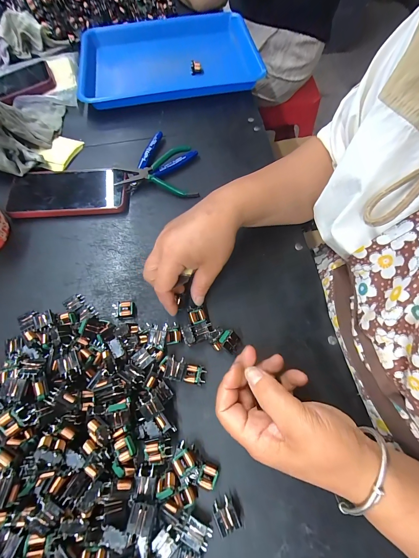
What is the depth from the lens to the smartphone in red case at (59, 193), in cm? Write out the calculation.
Edge pixels: (7, 199), (128, 193)
Real size parallel to the image plane: about 17.7 cm
Size in pixels = sqrt((128 - 7)^2 + (199 - 193)^2) = 121 px
Focal length: about 260 px
Depth = focal length * real size / size in pixels = 260 * 17.7 / 121 = 38.0 cm
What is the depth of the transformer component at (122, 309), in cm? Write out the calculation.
Edge pixels: (112, 312), (136, 312)
Real size parallel to the image plane: about 2.9 cm
Size in pixels = 136 - 112 = 24 px
Depth = focal length * real size / size in pixels = 260 * 2.9 / 24 = 31.4 cm
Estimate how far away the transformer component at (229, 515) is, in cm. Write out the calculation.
Edge pixels: (216, 498), (231, 533)
Real size parallel to the image plane: about 3.2 cm
Size in pixels = sqrt((231 - 216)^2 + (533 - 498)^2) = 38 px
Depth = focal length * real size / size in pixels = 260 * 3.2 / 38 = 21.9 cm
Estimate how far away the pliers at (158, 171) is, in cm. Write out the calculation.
Edge pixels: (113, 168), (187, 164)
Real size parallel to the image plane: about 11.0 cm
Size in pixels = sqrt((187 - 113)^2 + (168 - 164)^2) = 74 px
Depth = focal length * real size / size in pixels = 260 * 11.0 / 74 = 38.6 cm
